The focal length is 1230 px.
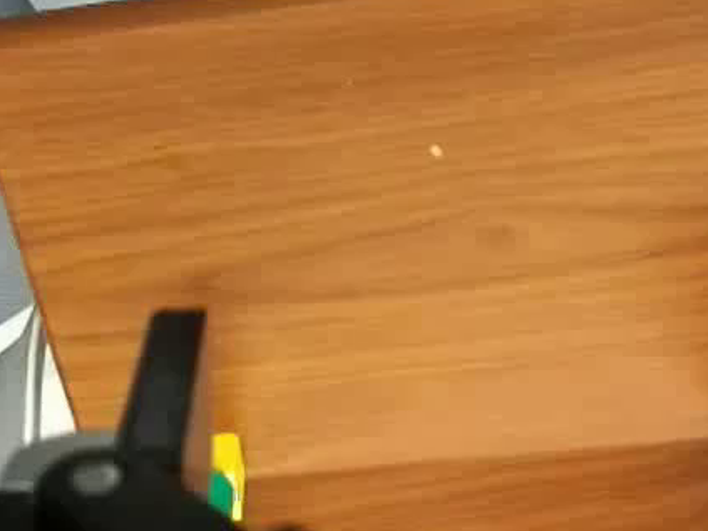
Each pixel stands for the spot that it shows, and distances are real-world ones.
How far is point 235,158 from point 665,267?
0.651 ft

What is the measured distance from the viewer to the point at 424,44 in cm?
49.7

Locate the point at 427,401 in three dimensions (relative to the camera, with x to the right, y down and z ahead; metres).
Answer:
(0.035, 0.065, 0.598)

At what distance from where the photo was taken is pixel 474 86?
1.663 feet

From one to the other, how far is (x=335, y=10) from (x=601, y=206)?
147 millimetres

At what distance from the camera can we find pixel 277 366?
58.8 cm

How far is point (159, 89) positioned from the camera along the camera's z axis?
20.07 inches

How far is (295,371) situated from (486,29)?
0.632 ft

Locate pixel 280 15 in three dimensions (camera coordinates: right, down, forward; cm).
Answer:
(-3.0, -10.1, 49.2)

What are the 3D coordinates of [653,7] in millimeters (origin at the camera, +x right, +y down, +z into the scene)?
(120, -103, 488)

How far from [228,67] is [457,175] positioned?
0.109 m

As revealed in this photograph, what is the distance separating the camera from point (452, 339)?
57.8 centimetres

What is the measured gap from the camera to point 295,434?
2.005ft

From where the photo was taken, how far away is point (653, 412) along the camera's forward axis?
59.9 cm

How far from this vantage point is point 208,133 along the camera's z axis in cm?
52.0

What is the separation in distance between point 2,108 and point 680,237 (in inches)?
11.77

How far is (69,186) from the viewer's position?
53.5 cm

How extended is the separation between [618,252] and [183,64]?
8.22 inches
